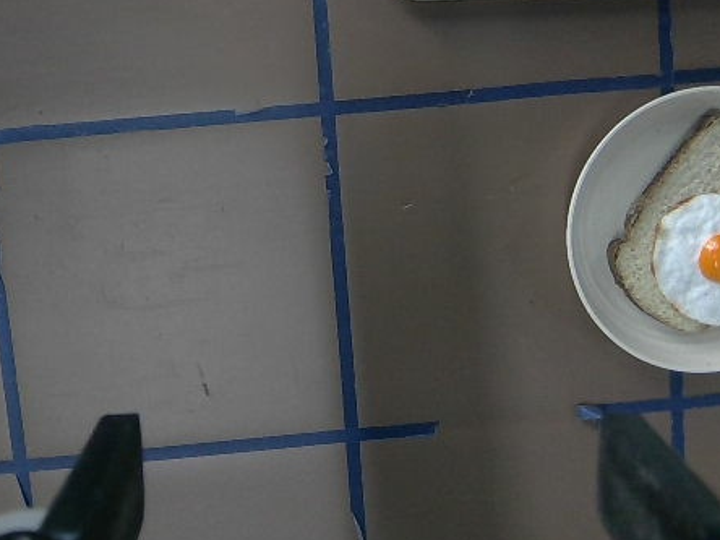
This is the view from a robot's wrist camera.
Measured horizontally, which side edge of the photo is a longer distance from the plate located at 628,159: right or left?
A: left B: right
A
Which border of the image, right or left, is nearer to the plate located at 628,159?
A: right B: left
A
